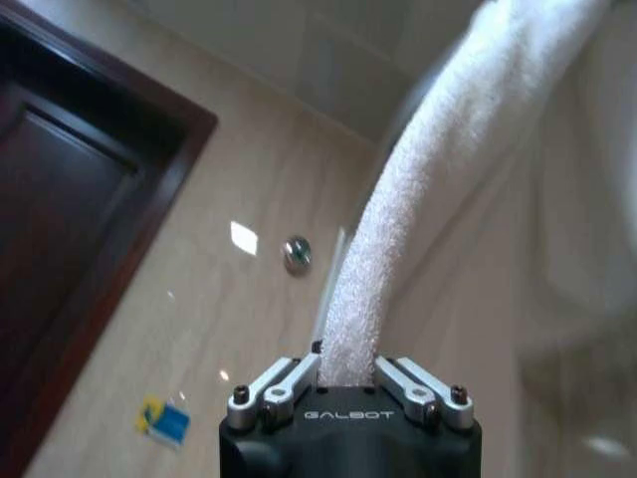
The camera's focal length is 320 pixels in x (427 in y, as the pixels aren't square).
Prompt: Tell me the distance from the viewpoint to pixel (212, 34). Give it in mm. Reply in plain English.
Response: That's 1212 mm.

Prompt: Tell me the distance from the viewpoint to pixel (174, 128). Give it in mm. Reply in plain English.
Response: That's 1125 mm.

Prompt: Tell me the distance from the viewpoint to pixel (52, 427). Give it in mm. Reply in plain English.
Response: That's 749 mm.

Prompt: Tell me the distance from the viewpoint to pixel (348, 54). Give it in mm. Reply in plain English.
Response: That's 1070 mm.

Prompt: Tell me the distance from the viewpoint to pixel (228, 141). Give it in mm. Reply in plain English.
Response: That's 1126 mm.

